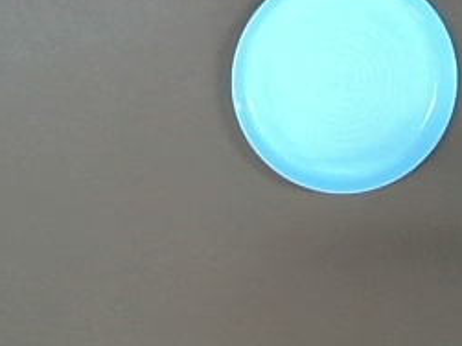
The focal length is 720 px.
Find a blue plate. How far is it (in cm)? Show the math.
Location: (345, 63)
Opposite edges: (232, 80), (457, 80)
Size in the image = 457 - 232 = 225 px
True size ~ 18.6 cm
Distance = focal length * true size / size in the image = 720 * 18.6 / 225 = 59.5 cm
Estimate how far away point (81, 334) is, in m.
0.64
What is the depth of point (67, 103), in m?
0.61
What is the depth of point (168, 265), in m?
0.63
